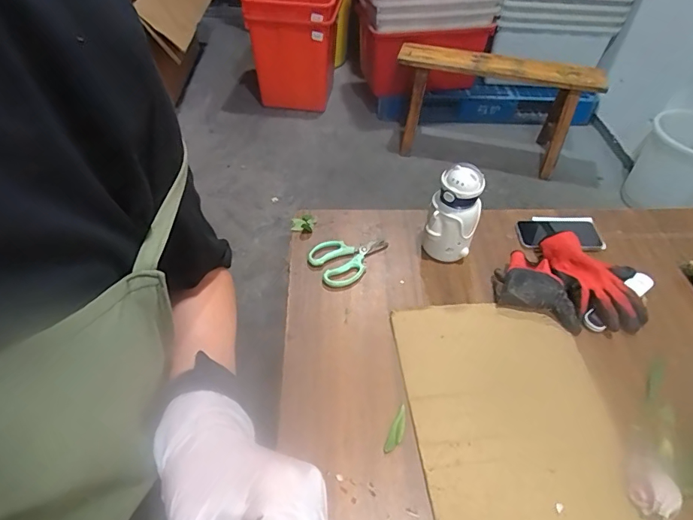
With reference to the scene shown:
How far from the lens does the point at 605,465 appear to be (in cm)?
56.8

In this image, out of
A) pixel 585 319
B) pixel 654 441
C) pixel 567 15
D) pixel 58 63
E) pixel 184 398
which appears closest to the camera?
pixel 58 63

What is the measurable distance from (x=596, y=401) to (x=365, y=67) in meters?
1.926

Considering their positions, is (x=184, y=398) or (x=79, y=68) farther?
(x=184, y=398)

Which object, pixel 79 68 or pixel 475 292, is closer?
pixel 79 68

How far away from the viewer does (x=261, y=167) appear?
2.071m

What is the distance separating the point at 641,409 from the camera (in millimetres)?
627

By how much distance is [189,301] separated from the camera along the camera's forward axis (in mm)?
364

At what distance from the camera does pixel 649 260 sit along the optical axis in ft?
2.655

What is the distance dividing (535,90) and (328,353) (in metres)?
1.810

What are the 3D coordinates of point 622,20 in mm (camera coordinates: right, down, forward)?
(1030, -893, 1637)

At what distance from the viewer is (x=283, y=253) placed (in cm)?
179.7

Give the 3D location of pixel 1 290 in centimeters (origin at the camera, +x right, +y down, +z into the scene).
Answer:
(-15.6, 1.4, 19.9)

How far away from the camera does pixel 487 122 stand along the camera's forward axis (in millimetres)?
2194

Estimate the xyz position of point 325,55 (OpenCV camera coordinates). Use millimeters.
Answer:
(-102, -974, 2096)

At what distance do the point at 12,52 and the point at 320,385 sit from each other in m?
0.551

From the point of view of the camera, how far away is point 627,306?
2.325 ft

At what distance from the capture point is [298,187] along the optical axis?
196.7 centimetres

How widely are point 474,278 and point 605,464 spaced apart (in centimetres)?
33.9

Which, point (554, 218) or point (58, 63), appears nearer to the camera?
point (58, 63)

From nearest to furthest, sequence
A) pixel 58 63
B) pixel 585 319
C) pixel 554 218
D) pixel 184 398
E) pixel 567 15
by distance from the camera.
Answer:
1. pixel 58 63
2. pixel 184 398
3. pixel 585 319
4. pixel 554 218
5. pixel 567 15

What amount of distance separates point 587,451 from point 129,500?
56.1cm

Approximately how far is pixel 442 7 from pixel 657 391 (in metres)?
1.722
